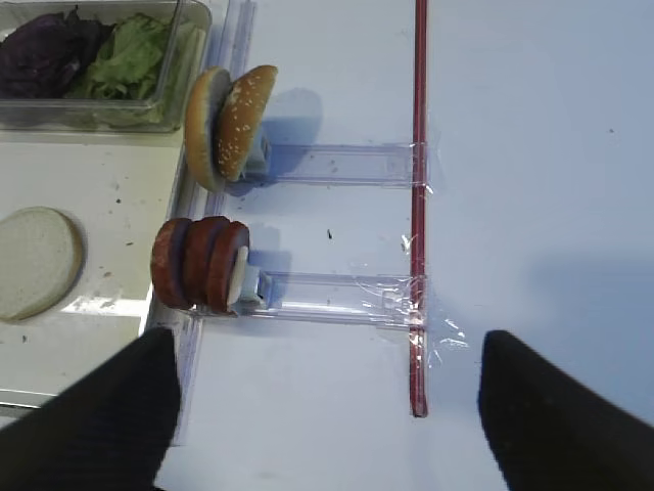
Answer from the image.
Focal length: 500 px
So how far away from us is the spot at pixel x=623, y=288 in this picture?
about 35.2 cm
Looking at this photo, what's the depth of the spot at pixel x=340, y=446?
about 33.3 cm
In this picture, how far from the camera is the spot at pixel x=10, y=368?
about 37.3 cm
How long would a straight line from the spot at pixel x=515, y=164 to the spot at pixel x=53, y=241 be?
about 36.8 cm
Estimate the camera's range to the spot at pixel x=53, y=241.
about 39.2 cm
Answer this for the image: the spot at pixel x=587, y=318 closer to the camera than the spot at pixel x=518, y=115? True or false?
true
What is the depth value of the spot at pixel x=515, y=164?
about 39.7 cm
